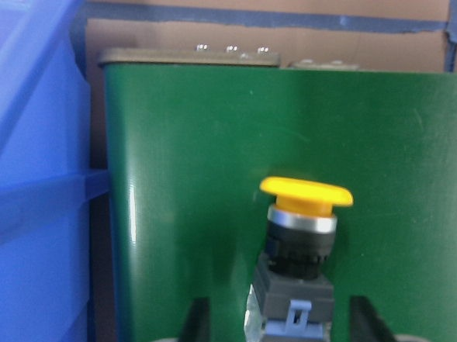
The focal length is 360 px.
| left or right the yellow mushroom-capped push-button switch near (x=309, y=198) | Right |
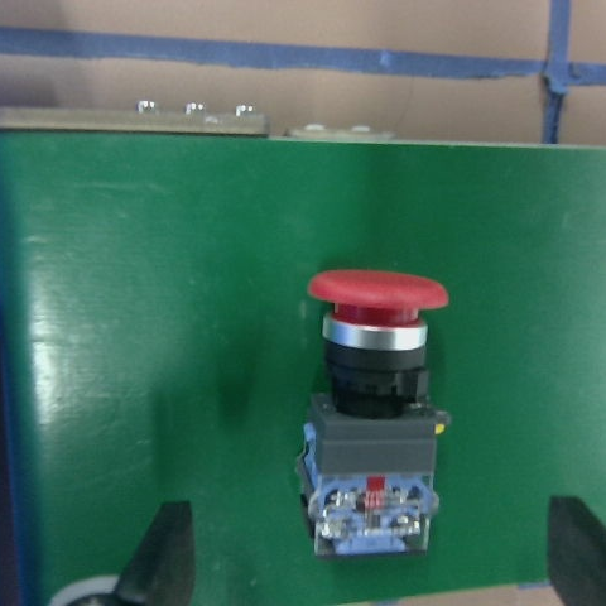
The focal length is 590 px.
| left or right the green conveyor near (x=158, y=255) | Left |
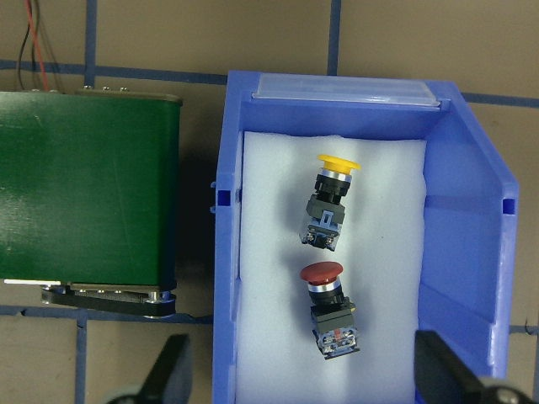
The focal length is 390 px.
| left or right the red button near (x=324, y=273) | Right |
